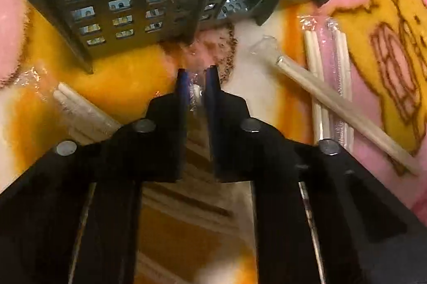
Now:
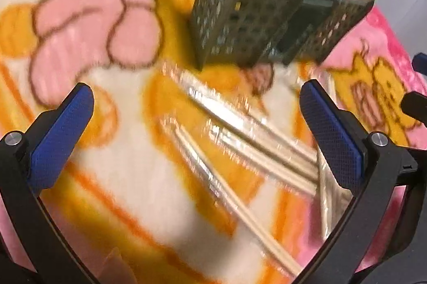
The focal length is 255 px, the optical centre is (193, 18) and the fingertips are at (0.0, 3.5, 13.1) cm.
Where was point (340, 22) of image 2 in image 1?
out of view
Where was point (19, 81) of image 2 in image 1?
out of view
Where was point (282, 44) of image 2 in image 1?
out of view
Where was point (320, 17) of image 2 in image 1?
out of view
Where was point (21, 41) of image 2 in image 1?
out of view
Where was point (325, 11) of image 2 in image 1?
out of view
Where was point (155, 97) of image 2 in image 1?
[27, 133]
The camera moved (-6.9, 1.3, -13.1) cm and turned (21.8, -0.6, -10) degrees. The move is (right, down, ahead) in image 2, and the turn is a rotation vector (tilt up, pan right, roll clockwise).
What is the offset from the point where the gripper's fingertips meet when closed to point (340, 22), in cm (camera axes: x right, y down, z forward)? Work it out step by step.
Match in image 1: out of view, so can't triangulate
Estimated depth ~ 24.2 cm
Right of the camera ~ 15.9 cm
Down from the camera ~ 0.5 cm
From the fingertips = (right, down, depth) - fingertips = (15.9, 0.5, 24.2) - (0.0, 3.5, 13.1) = (15.9, -3.0, 11.1) cm
Would closing now pinch that exact spot? no
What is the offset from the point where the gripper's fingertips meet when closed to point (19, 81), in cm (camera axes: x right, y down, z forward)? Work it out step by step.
Match in image 1: out of view, so can't triangulate
Estimated depth ~ 17.4 cm
Right of the camera ~ -14.7 cm
Down from the camera ~ 5.3 cm
From the fingertips = (right, down, depth) - fingertips = (-14.7, 5.3, 17.4) - (0.0, 3.5, 13.1) = (-14.7, 1.8, 4.3) cm
Would closing now pinch that exact spot? no
